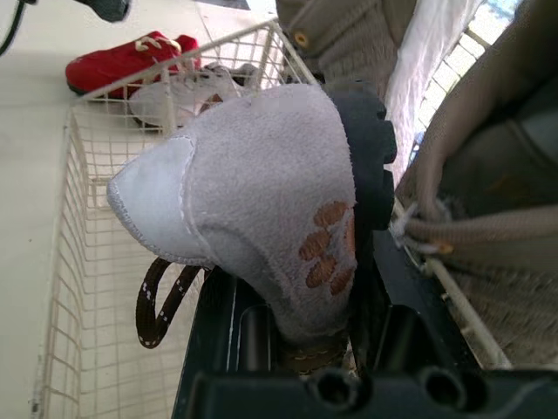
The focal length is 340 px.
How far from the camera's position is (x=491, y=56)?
3.23 inches

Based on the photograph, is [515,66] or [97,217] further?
[97,217]

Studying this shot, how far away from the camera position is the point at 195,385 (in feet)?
0.152

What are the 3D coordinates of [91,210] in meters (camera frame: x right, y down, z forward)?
(-0.175, 0.000, 0.314)

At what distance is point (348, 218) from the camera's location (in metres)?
0.057

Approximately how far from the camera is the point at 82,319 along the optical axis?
0.248 metres

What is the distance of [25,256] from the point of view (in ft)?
0.889

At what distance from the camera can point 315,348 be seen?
68 mm

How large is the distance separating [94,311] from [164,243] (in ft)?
0.786

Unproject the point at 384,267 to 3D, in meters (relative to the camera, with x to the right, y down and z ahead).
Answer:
(0.020, 0.011, 0.065)

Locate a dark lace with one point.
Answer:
(161, 297)

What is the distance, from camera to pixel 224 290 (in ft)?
0.202

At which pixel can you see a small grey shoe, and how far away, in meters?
[261,200], 0.053 meters

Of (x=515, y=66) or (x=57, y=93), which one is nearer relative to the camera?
(x=515, y=66)

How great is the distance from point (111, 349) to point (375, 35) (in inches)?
10.48

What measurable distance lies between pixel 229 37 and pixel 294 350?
0.229 meters

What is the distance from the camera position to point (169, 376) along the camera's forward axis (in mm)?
237

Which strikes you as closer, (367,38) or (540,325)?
(540,325)

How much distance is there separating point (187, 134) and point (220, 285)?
0.028 metres
